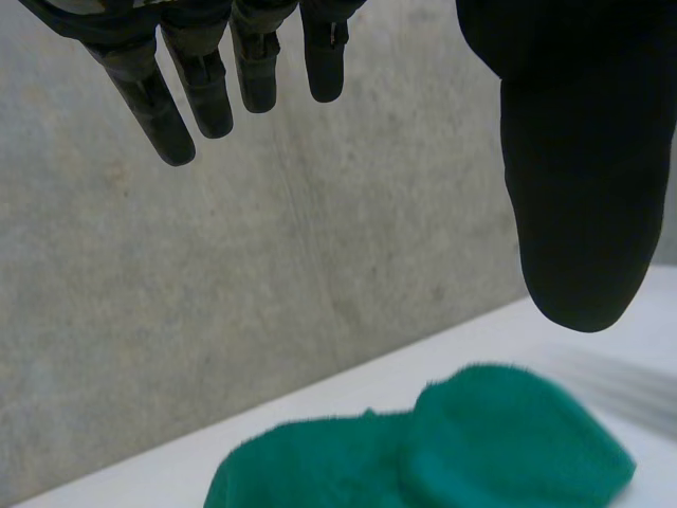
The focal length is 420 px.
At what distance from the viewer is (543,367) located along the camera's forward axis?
56.2cm

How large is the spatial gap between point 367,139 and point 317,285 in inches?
10.35

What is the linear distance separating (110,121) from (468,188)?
1.978ft

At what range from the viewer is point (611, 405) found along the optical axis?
1.461 feet

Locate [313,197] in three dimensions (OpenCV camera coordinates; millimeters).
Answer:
(-42, -99, 685)

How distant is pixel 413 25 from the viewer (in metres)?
0.725

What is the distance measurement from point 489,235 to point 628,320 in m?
0.270

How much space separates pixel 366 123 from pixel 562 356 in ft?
1.545

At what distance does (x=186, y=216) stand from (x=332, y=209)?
231 millimetres

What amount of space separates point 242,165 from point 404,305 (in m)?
0.368

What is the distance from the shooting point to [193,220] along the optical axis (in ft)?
2.054

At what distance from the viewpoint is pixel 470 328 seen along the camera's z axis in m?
0.759

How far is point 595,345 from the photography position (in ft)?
1.894

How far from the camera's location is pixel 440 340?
0.746 m

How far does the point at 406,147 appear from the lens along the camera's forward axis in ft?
2.411

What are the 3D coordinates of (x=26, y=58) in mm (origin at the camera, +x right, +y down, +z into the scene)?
(-413, -263, 545)

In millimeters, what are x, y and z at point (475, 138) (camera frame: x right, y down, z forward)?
(256, -225, 780)

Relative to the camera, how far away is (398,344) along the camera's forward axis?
75.0cm
